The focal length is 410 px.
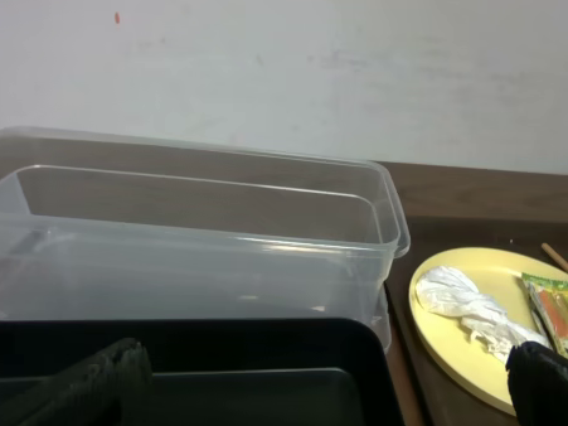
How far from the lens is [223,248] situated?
0.844 ft

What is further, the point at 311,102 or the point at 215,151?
the point at 311,102

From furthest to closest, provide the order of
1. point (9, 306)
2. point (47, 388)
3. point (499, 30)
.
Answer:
1. point (499, 30)
2. point (9, 306)
3. point (47, 388)

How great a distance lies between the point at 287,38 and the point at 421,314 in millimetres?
385

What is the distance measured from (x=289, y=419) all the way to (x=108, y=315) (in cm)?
15.3

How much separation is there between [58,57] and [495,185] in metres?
0.609

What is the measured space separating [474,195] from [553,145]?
0.190m

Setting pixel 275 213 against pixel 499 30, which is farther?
pixel 499 30

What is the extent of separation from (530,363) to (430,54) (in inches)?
21.02

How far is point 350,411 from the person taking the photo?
0.255 metres

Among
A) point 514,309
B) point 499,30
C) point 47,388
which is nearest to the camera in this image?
point 47,388

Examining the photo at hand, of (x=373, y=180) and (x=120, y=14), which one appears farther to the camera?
(x=120, y=14)

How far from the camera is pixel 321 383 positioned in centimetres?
27.2

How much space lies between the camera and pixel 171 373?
27.7 centimetres

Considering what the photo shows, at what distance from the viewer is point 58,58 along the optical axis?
548 mm

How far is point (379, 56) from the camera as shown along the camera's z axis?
0.537m

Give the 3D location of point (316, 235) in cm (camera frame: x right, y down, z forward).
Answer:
(3.2, 2.1, 38.7)

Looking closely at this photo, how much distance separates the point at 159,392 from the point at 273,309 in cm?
8.9

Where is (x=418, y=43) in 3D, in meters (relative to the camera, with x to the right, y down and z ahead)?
(0.179, -0.225, 0.528)

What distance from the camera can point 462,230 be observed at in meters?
0.446

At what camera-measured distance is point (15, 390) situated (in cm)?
26.6

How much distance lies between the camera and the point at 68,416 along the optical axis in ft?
0.242

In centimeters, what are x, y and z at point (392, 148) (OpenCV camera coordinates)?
(16.3, -9.7, 60.0)
